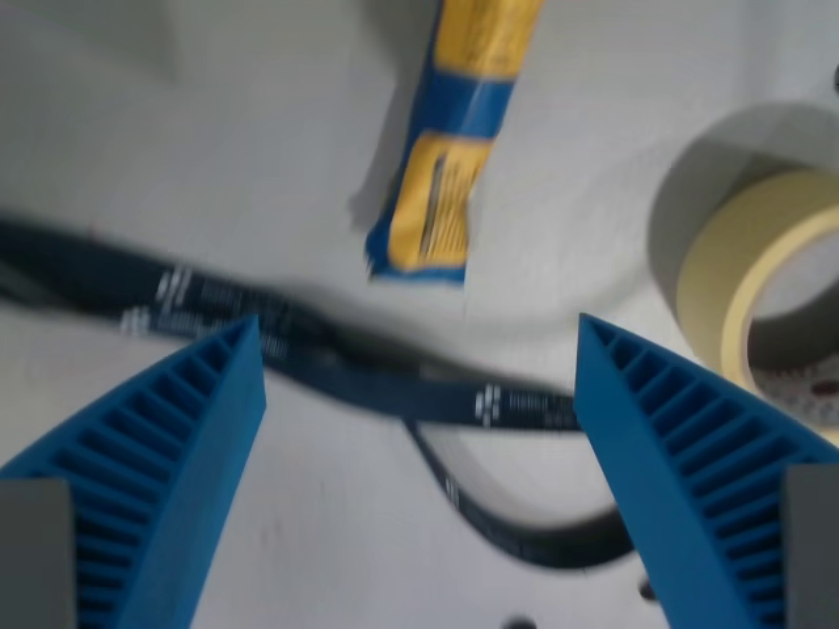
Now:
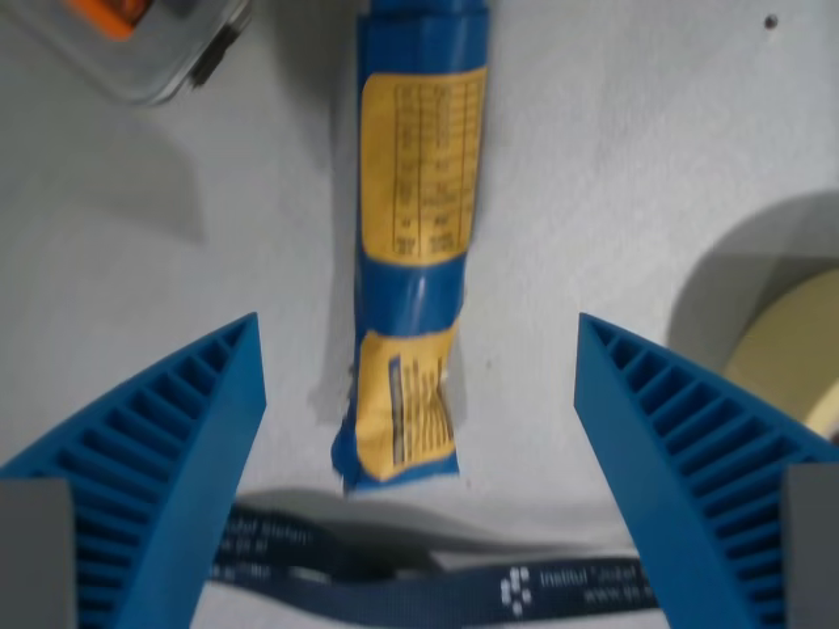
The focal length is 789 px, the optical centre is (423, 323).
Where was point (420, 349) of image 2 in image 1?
[463, 153]
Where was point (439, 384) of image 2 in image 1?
[467, 197]
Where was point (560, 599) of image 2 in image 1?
[524, 417]
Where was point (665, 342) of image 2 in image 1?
[650, 210]
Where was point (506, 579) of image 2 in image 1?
[481, 392]
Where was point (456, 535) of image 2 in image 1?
[445, 353]
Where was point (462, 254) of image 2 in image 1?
[511, 82]
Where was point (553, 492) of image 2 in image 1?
[534, 328]
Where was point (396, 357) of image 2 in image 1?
[443, 157]
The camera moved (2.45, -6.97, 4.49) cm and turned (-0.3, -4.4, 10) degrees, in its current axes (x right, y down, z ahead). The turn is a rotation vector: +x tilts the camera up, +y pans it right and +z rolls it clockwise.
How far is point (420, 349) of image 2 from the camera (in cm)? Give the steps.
Match in image 1: (463, 153)
Lens distortion: small
Corrected for the turn = (463, 153) rotated by (0.3, 4.4, -10) degrees = (493, 138)
Parallax in y = 138 - 349 = -211 px
Pixels from centre = 138 - 323 = -185 px
Depth = (focal length * move down - pixels from centre * move ahead) / parallax = (789 * (-6.97) - (-185) * 4.49) / (-211) = (-5499.33 - (-830.65)) / (-211) = -4668.68 / (-211) = 22.1 cm
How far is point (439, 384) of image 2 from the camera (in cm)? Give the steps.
Match in image 1: (467, 197)
Lens distortion: small
Corrected for the turn = (467, 197) rotated by (0.3, 4.4, -10) degrees = (505, 181)
Parallax in y = 181 - 384 = -203 px
Pixels from centre = 181 - 323 = -142 px
Depth = (focal length * move down - pixels from centre * move ahead) / parallax = (789 * (-6.97) - (-142) * 4.49) / (-203) = (-5499.33 - (-637.58)) / (-203) = -4861.75 / (-203) = 23.9 cm
